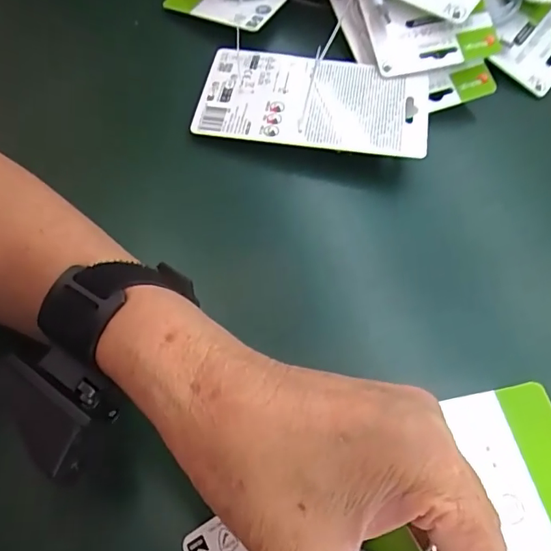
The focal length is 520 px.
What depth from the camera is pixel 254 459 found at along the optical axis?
182 millimetres

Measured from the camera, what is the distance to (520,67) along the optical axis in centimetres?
41.9

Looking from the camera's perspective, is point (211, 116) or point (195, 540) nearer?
point (195, 540)

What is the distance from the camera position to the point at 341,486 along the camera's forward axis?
0.18 meters

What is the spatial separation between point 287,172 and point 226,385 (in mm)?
248

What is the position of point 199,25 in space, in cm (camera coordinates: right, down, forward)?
(-7.0, -23.2, 47.3)

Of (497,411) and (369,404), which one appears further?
(497,411)

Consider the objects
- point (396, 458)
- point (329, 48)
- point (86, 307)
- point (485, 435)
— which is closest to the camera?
point (396, 458)

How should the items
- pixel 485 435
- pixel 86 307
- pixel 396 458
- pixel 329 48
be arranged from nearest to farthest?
pixel 396 458 < pixel 86 307 < pixel 485 435 < pixel 329 48

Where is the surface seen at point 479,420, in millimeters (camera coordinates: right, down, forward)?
(119, 84, 303)

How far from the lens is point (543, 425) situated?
0.31 metres

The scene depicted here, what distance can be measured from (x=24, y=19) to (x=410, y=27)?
73.1cm

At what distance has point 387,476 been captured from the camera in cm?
17.5

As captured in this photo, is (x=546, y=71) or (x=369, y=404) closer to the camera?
(x=369, y=404)

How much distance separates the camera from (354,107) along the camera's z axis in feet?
1.29

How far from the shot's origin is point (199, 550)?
0.25 metres

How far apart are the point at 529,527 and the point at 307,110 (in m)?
0.31

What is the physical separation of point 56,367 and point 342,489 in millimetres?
140

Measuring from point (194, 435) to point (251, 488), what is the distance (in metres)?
0.03

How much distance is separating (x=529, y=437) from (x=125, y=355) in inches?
9.38

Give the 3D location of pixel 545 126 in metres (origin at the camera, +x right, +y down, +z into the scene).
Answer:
(0.224, -0.123, 0.424)

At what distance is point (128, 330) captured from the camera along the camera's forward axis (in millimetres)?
212

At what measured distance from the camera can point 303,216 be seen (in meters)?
0.45
